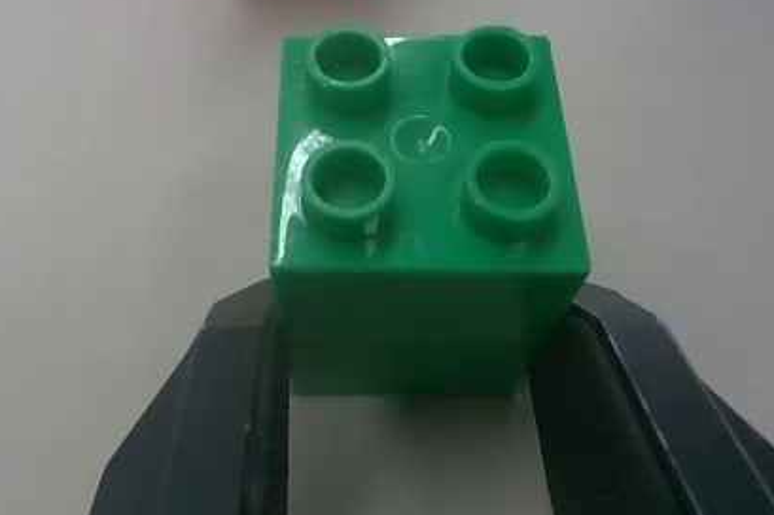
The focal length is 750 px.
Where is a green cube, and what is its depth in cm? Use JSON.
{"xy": [430, 250], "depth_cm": 7.5}
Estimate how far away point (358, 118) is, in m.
0.085
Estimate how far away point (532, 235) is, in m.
0.075
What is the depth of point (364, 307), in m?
0.082
